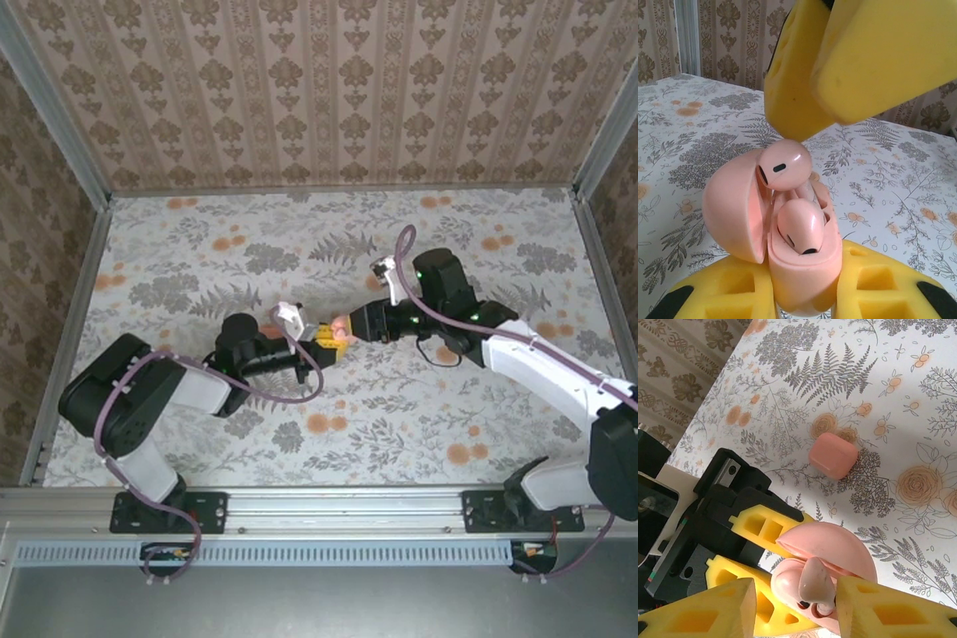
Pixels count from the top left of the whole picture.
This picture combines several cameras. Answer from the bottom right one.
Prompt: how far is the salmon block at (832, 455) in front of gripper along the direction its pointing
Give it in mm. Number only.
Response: 224

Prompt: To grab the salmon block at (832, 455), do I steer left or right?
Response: right

